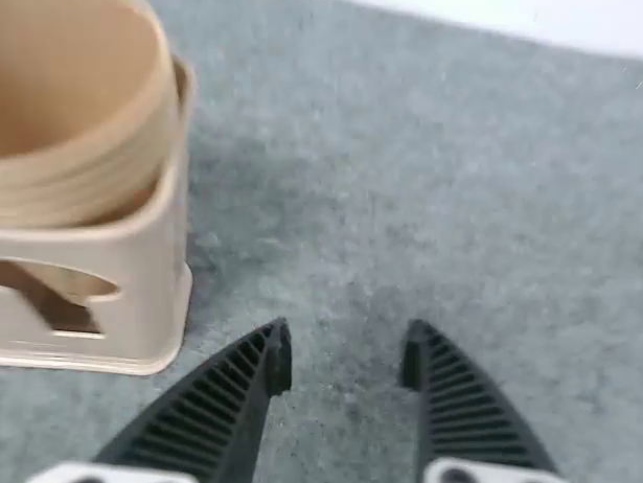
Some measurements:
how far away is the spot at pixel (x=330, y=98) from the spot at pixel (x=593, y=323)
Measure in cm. roughly 25.0 centimeters
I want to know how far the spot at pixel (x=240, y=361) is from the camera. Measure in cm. Roughly 10.7 centimeters from the viewpoint.
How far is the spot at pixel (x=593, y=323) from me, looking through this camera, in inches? 12.8 inches, roughly.
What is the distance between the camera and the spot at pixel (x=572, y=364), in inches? It's about 12.0 inches away.
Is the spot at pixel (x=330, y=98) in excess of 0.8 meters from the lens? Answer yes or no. No.
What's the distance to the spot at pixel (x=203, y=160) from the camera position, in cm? Estimated at 32.2 centimeters.
